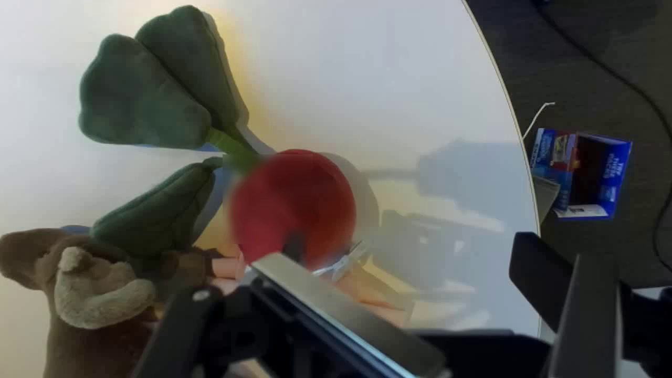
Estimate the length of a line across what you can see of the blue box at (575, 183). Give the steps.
True span ≈ 26.2 cm
Endpoints: (569, 218), (584, 133)
Span in the image = √((584 − 569)² + (218 − 133)²) = 86 px
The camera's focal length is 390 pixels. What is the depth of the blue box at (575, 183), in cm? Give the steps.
Depth = focal length × true span / span in the image = 390 × 26.2 / 86 = 118.8 cm
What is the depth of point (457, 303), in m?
0.30
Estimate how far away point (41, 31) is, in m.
0.25
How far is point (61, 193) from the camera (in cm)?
27.6
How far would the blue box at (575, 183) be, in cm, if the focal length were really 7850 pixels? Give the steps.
Depth = focal length × true span / span in the image = 7850 × 26.2 / 86 = 2391.5 cm
